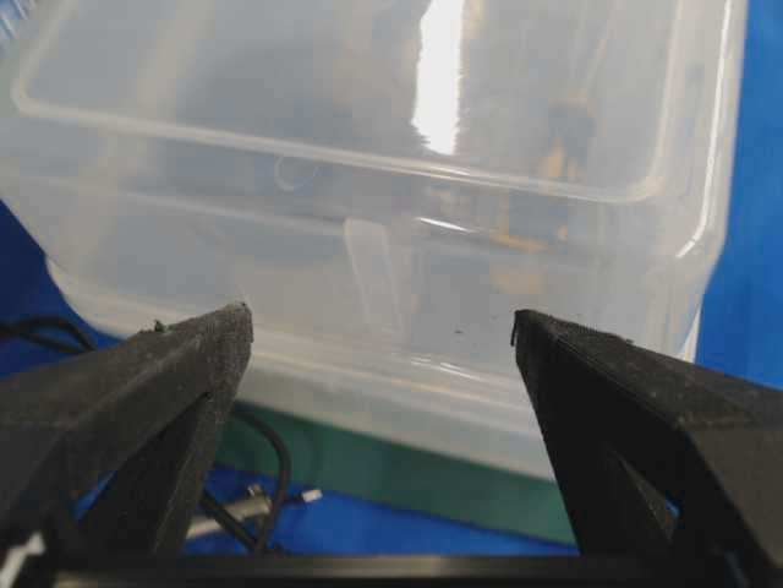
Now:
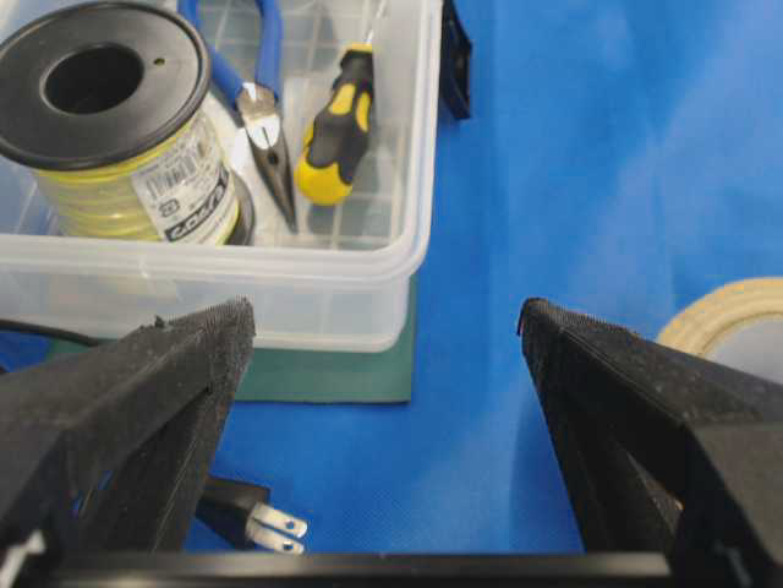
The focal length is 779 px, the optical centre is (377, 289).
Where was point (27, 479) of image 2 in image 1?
on the gripper
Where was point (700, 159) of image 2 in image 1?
out of view
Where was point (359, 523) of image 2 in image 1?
out of view
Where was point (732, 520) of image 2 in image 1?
on the gripper
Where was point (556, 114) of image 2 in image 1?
out of view
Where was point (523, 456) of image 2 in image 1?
out of view
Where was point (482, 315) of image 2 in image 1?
hidden
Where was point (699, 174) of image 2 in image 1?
out of view
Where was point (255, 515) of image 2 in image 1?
out of view
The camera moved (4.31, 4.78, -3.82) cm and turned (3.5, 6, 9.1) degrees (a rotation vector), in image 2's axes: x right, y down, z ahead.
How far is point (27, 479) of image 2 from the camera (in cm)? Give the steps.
Same point in image 1: it moves with the camera, so can't triangulate
Depth by eye ≈ 8.9 cm
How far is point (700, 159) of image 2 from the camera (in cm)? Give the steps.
Same point in image 1: out of view, so can't triangulate
Depth by eye ≈ 35.8 cm
